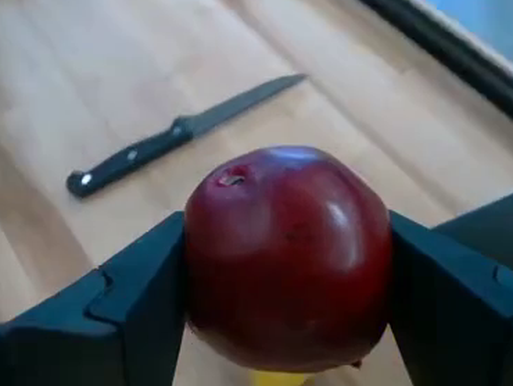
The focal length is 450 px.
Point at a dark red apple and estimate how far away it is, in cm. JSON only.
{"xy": [289, 253], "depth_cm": 8.0}
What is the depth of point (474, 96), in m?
0.367
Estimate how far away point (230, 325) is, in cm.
8.5
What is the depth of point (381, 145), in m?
0.354
